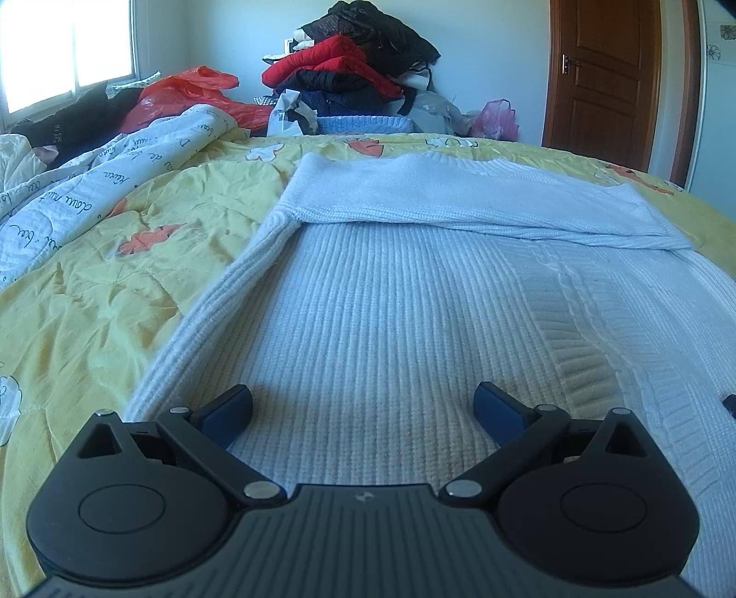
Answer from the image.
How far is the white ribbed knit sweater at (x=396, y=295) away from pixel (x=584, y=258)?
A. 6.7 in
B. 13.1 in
A
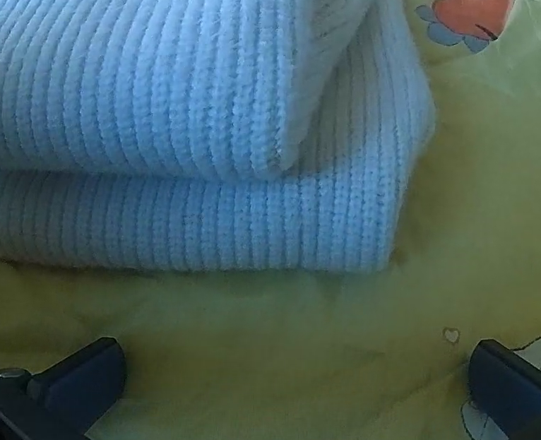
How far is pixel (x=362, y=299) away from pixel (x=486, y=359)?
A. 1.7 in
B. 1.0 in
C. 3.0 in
A
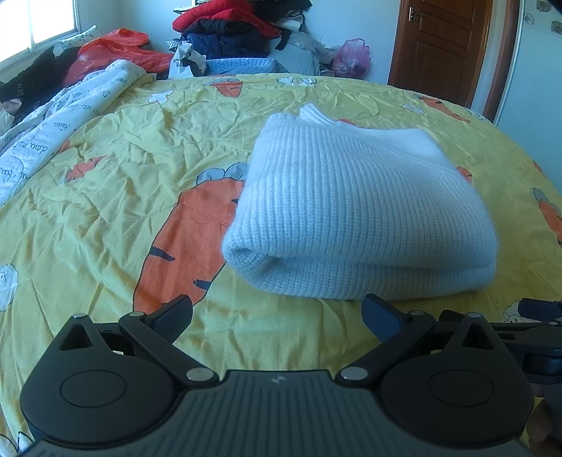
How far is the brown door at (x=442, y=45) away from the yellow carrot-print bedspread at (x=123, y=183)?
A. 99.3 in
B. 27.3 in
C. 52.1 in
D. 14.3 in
A
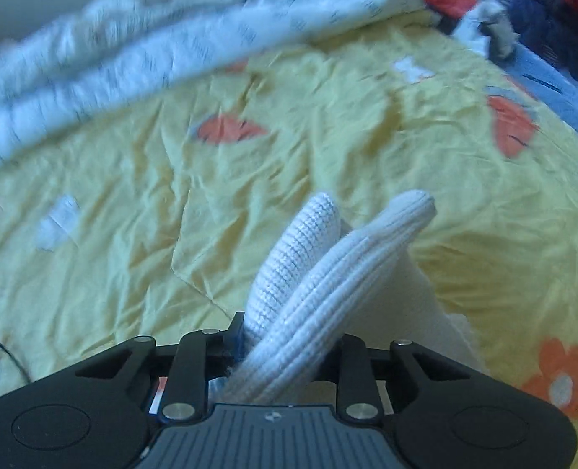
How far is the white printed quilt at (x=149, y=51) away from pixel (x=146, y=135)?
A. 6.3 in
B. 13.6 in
A
